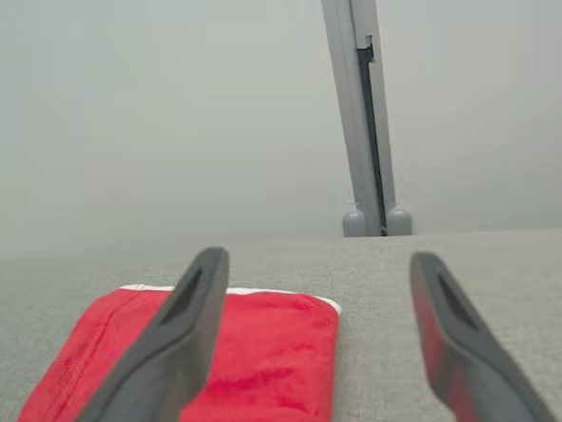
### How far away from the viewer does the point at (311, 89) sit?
66.1cm or so.

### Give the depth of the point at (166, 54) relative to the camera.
Its depth is about 70.0cm.

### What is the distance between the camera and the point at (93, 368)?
Looks like 26.5cm.

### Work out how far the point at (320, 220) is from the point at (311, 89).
Just about 21.4cm.

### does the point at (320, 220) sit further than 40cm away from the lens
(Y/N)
Y

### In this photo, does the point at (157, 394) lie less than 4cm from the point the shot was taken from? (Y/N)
N

